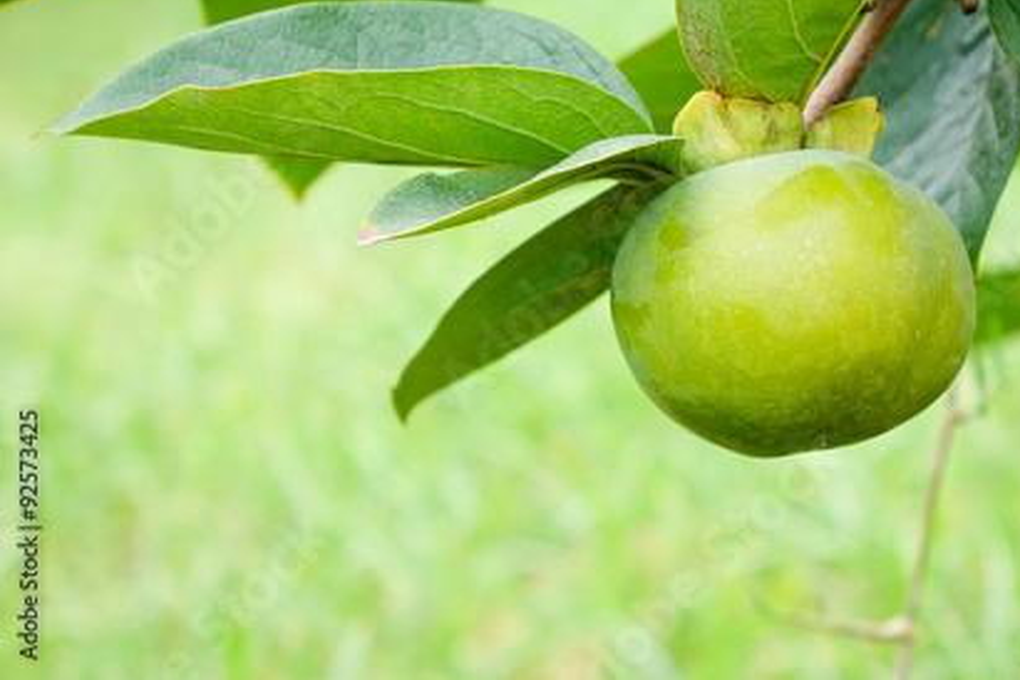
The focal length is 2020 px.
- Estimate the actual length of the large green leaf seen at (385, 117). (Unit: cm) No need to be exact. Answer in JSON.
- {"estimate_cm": 11}
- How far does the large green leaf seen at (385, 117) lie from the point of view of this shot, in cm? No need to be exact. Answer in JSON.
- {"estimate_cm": 36}
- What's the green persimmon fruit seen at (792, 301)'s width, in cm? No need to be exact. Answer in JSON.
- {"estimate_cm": 7}
